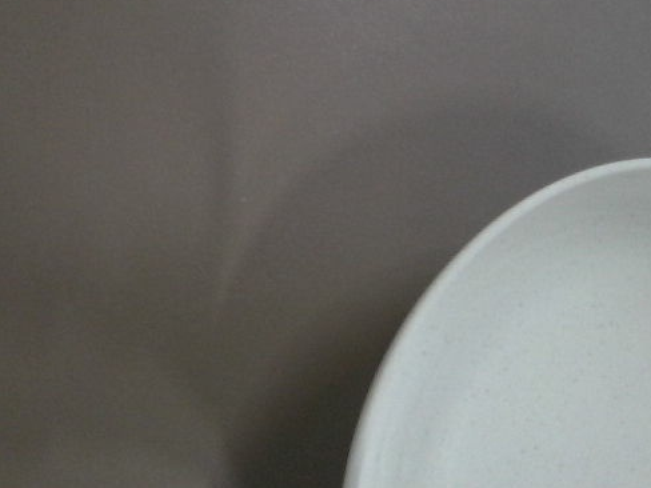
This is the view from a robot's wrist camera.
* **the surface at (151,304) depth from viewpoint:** 0.182 meters
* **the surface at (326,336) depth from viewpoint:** 0.199 meters
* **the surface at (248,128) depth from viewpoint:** 0.191 meters
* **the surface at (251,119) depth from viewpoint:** 0.192 meters
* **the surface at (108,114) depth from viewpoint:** 0.178 meters
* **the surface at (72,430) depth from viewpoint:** 0.175 meters
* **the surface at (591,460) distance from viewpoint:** 0.205 meters
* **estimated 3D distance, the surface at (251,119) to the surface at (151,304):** 0.064 meters
